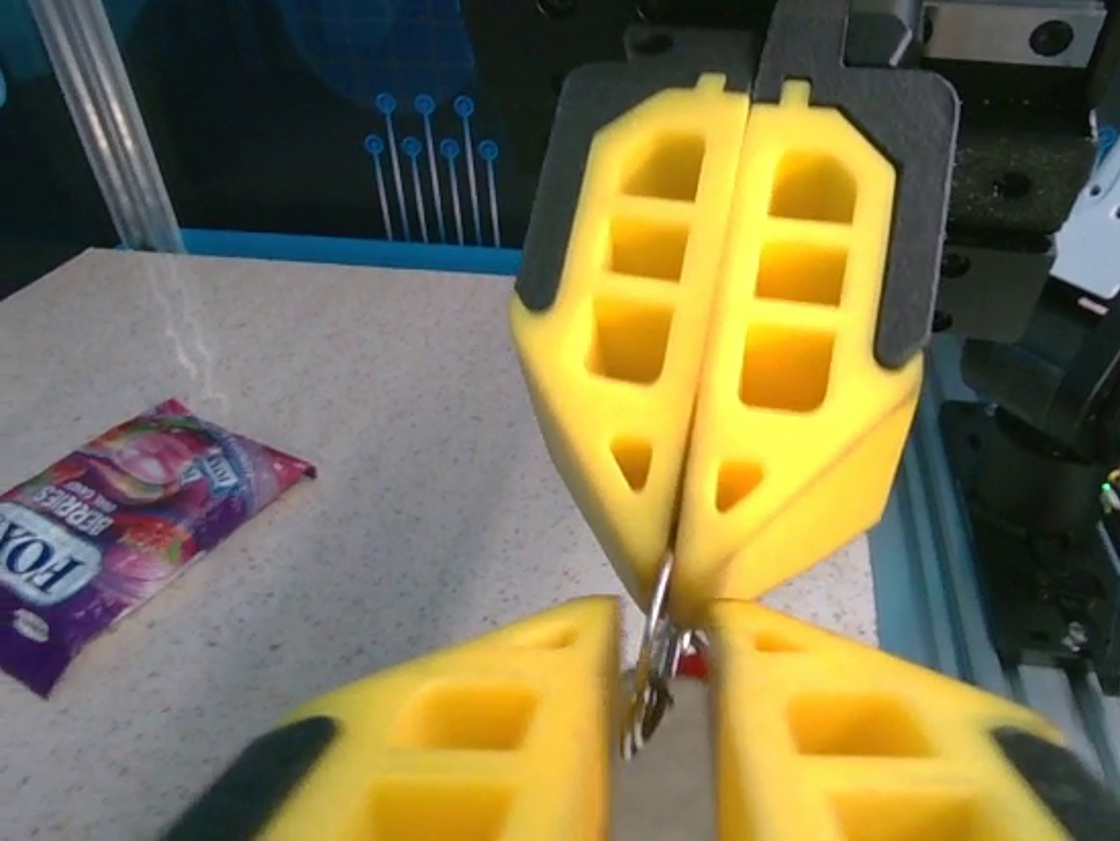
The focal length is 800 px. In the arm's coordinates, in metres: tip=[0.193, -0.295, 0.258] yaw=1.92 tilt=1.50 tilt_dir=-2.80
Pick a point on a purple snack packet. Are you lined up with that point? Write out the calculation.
Purple snack packet: at (103, 529)
Spot straight below the gripper: (663, 641)
Gap right in the image: about -0.291 m
Gap up in the image: about 0.234 m
Image right, in the arm's axes = (cos(yaw), sin(yaw)) = (cos(1.92), sin(1.92)) = (-0.342, 0.940)
Image up, in the arm's axes = (-sin(yaw), cos(yaw)) = (-0.940, -0.342)
Move = gap right * image right + gap up * image up = -0.291 * (-0.342, 0.940) + 0.234 * (-0.940, -0.342) = (-0.120, -0.354) m
Target = tip + move = (0.193, -0.295) + (-0.120, -0.354) = (0.073, -0.649) m
Length of the move = sqrt((-0.120)^2 + (-0.354)^2) = 0.374 m
Lined up (within 0.02 m)? 0.374 >= 0.02, so no
